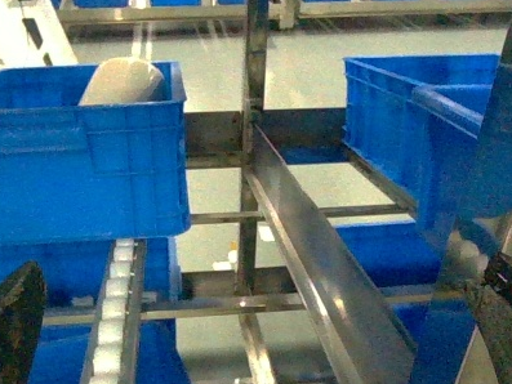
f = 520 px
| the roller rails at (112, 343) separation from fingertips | 39.3 cm |
